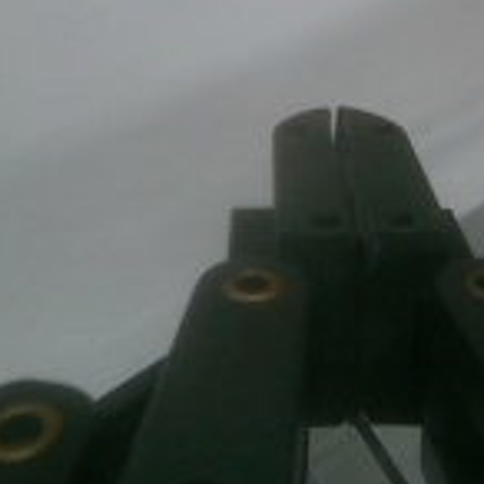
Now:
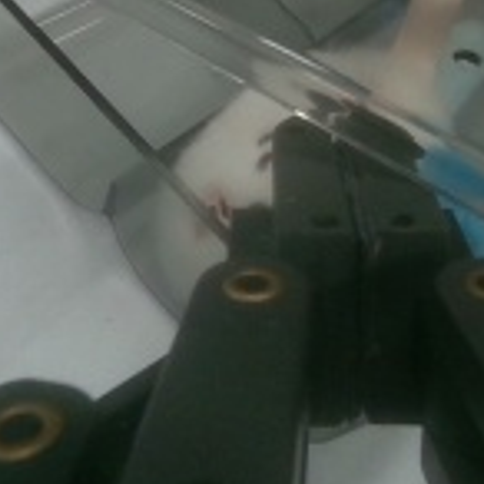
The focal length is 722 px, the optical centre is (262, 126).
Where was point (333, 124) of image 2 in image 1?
moved
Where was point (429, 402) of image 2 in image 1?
on the gripper
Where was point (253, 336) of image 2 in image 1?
on the gripper
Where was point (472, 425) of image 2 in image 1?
on the gripper
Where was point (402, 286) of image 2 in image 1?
on the gripper
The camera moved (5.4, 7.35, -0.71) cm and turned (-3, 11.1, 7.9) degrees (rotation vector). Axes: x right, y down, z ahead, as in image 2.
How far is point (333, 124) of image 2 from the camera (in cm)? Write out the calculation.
Match in image 1: it moved, so can't triangulate
Depth ≈ 9.5 cm
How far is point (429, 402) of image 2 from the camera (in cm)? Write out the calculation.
Match in image 1: it moves with the camera, so can't triangulate
Depth ≈ 7.4 cm
